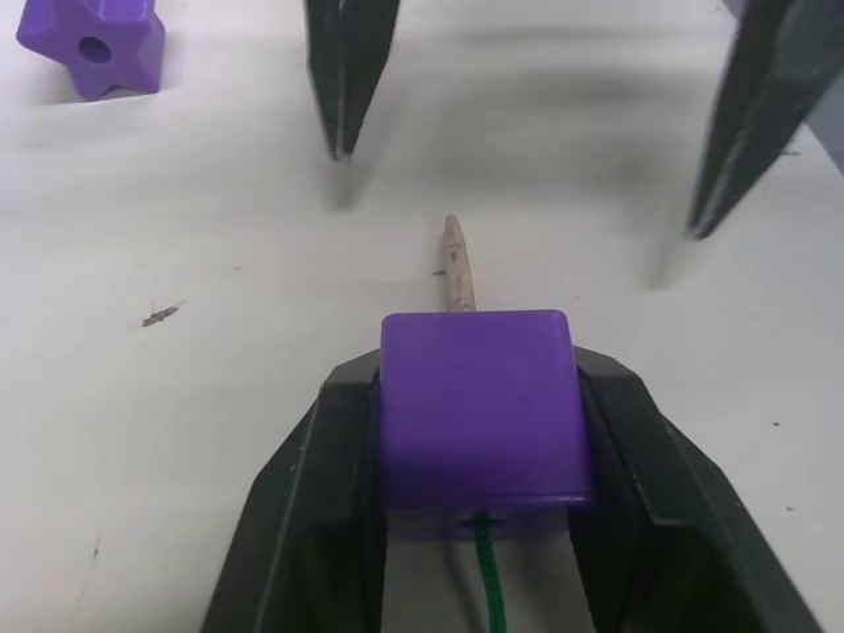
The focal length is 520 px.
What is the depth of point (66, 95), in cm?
14.9
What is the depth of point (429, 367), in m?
0.075
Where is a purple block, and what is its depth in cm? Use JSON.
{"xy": [482, 406], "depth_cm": 7.1}
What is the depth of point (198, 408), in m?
0.098
